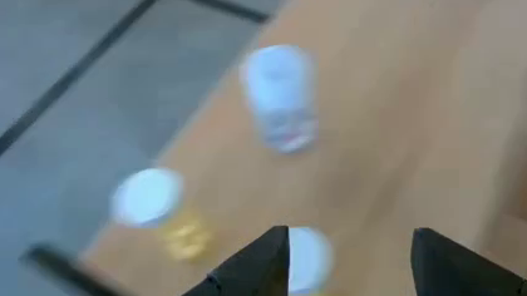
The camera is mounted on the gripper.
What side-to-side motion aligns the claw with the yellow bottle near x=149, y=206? left by 8.5 centimetres
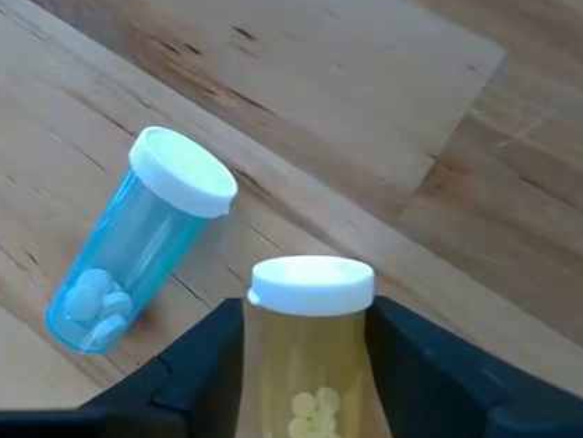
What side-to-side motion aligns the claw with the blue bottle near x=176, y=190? left by 3.2 centimetres
